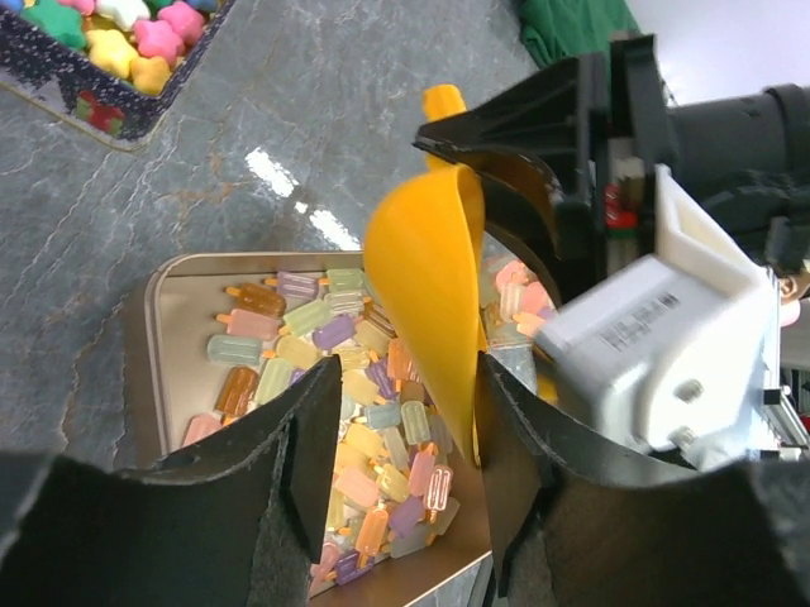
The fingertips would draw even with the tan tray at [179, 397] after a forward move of 4.1 centimeters.
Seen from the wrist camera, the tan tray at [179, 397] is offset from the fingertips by 11.5 centimeters to the left.
